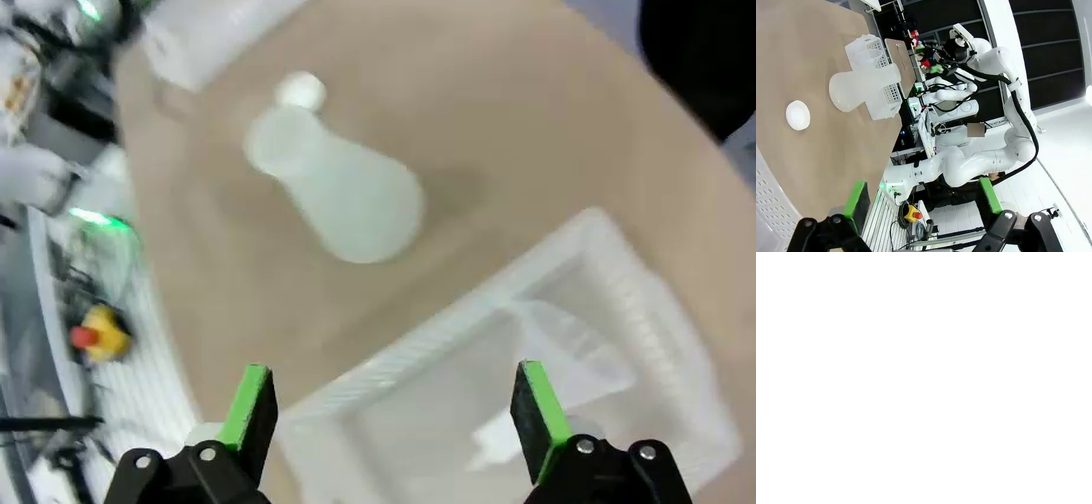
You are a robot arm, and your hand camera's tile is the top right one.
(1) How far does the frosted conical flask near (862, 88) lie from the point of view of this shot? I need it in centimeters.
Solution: It's 43.5 centimeters away.
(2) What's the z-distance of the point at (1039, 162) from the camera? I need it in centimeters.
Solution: 298.4 centimeters or so.
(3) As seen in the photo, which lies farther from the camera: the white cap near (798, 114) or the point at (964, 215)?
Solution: That would be the point at (964, 215).
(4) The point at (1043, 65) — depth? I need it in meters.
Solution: I'd say 3.860 meters.
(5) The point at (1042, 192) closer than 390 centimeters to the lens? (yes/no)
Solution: Yes.
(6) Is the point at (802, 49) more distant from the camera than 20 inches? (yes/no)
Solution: No.
